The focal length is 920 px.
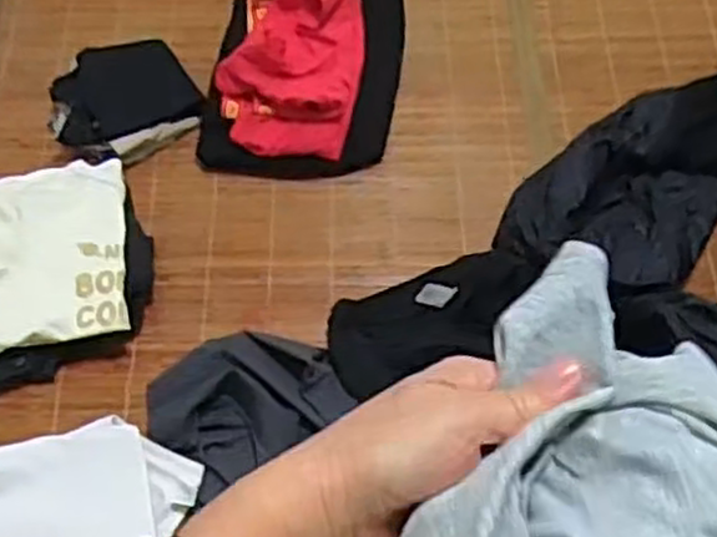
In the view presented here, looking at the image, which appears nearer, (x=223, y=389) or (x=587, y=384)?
(x=587, y=384)

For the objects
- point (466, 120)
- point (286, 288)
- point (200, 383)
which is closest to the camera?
point (200, 383)

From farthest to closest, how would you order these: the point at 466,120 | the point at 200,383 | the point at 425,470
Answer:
the point at 466,120, the point at 200,383, the point at 425,470

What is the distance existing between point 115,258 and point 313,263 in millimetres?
214

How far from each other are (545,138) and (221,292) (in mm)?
424

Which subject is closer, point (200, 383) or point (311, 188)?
point (200, 383)

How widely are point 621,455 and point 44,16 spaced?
3.597 ft

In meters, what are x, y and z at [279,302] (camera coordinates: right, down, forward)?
(-0.086, 0.037, 1.002)

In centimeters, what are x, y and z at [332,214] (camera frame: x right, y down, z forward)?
(-3.0, -6.1, 104.7)

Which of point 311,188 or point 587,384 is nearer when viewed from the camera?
point 587,384

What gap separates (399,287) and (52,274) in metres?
0.356

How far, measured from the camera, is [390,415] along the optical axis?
13.66 inches

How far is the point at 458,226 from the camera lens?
1049 millimetres

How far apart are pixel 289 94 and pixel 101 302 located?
1.029 feet

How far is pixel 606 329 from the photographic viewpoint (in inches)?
14.51

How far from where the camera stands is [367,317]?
3.159ft

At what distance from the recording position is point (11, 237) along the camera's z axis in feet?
3.147

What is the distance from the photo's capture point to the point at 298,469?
0.340m

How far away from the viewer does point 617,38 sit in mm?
1183

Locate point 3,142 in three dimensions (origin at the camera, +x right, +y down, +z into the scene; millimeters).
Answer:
(-429, -152, 1104)

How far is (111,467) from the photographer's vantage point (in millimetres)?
850

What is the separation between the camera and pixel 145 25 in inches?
48.02

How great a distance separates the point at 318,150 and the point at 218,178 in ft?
0.403
